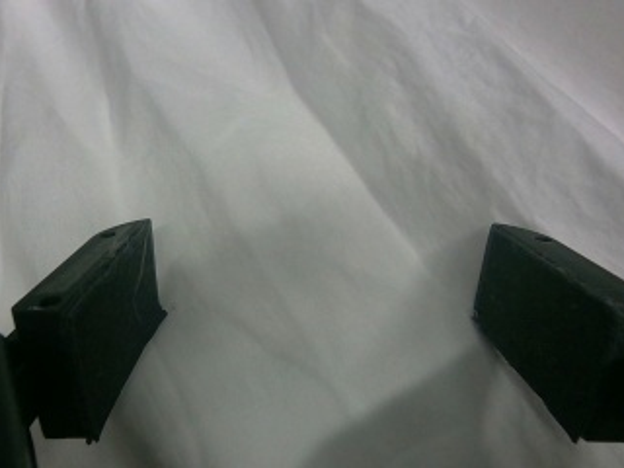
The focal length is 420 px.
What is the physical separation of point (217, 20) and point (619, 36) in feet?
0.500

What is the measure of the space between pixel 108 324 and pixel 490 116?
14.0 cm

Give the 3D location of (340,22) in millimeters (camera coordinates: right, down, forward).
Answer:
(11, -82, 165)

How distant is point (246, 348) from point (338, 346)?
0.095 feet

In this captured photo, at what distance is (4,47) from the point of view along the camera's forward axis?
0.166 m

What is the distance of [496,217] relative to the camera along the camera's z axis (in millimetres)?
146

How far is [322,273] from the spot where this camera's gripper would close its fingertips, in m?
0.027

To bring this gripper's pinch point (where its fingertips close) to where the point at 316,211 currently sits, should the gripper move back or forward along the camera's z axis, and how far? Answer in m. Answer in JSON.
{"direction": "forward", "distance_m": 0.034}

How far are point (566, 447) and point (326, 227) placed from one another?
9.5 cm

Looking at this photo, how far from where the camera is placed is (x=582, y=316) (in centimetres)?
7.7

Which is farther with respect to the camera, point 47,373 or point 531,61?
point 531,61

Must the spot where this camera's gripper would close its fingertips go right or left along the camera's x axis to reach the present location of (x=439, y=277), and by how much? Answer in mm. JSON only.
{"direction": "right", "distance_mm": 41}

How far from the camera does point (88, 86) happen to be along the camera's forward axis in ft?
0.531

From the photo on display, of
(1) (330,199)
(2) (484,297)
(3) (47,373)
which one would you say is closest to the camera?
(3) (47,373)

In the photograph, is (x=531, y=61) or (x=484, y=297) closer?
(x=484, y=297)

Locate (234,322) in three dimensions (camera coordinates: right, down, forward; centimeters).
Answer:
(-2.5, 2.9, 13.6)

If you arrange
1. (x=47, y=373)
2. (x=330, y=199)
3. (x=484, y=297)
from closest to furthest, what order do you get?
(x=47, y=373) < (x=484, y=297) < (x=330, y=199)

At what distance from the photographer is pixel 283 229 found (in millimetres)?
145

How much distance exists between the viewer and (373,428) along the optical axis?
0.410 ft

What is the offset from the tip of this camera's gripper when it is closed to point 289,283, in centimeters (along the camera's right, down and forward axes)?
(-0.8, 0.9, 2.4)

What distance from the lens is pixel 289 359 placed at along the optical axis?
131 mm

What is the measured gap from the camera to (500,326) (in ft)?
0.335

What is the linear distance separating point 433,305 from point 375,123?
0.067 m

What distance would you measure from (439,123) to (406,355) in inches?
3.18

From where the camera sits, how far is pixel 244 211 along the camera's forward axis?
14.5 cm

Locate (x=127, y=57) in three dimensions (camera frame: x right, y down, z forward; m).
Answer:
(-0.073, -0.070, 0.162)

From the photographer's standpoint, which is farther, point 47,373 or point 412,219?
point 412,219
